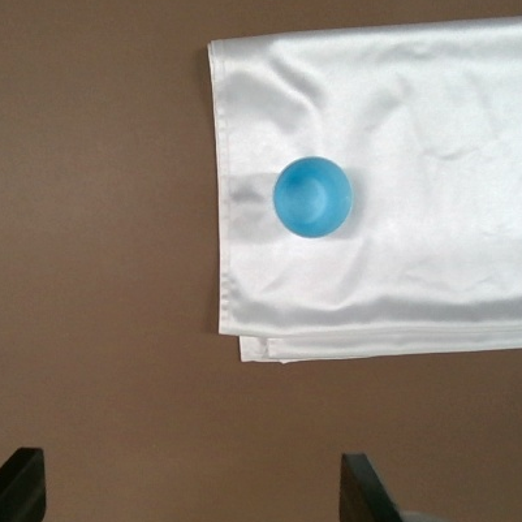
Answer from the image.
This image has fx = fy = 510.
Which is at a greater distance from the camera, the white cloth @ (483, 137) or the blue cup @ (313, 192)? white cloth
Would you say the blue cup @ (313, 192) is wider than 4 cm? yes
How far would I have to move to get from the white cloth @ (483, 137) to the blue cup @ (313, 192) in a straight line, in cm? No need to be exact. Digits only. 22
